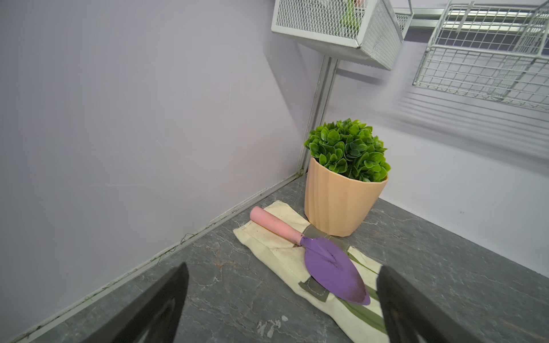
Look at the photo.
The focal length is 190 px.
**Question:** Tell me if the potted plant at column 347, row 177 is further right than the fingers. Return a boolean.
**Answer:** True

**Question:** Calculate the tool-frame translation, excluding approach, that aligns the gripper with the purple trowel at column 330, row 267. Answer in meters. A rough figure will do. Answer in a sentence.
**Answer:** The alignment correction needed for the purple trowel at column 330, row 267 in the tool frame is 0.08 meters right and 0.14 meters down.

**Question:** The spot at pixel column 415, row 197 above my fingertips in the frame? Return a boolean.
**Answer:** True.

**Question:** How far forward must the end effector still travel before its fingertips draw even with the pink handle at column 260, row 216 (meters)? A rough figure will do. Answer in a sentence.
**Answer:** The axial distance from the jaws to the pink handle at column 260, row 216 is 0.20 meters.

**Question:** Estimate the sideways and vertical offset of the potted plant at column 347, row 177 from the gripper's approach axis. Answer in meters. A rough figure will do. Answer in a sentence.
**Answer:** The alignment correction needed for the potted plant at column 347, row 177 in the gripper frame is 0.11 meters right and 0.05 meters down.

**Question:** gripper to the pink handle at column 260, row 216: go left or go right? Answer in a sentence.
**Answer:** The lateral correction needed for the pink handle at column 260, row 216 is to the left.

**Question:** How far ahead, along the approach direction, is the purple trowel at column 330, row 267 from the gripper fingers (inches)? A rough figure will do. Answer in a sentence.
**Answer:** In the gripper's forward direction, the gap from the tips to the purple trowel at column 330, row 267 measures 5 inches.

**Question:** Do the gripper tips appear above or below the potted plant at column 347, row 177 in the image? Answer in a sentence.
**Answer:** In the image, the gripper tips are below the potted plant at column 347, row 177.

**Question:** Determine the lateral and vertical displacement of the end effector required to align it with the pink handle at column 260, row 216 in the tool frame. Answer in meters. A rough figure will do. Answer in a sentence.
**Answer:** The alignment correction needed for the pink handle at column 260, row 216 in the end effector's frame is 0.03 meters left and 0.13 meters down.

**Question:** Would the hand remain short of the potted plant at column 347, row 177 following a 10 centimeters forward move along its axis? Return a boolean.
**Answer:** True

